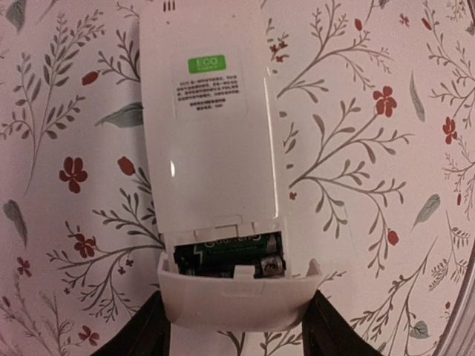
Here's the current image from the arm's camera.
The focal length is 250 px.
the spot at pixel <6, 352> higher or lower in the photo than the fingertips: lower
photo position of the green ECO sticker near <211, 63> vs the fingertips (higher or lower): higher
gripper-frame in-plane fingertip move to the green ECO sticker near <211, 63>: 1.0 cm left and 8.7 cm up
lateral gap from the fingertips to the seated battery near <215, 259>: 0.9 cm left
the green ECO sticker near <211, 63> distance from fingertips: 9.7 cm
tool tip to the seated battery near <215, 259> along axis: 1.4 cm
